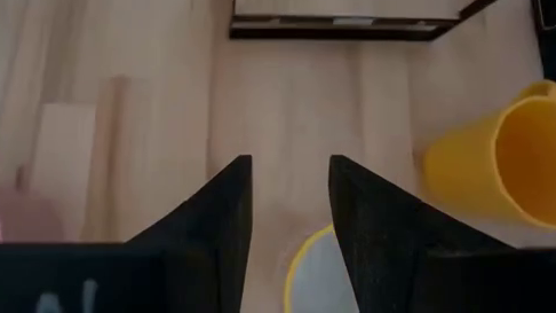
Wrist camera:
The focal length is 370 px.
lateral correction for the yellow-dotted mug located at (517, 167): Right.
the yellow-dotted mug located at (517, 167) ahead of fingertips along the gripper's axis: 17.0 cm.
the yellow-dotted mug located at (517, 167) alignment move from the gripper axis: Right 19.8 cm, down 9.1 cm.
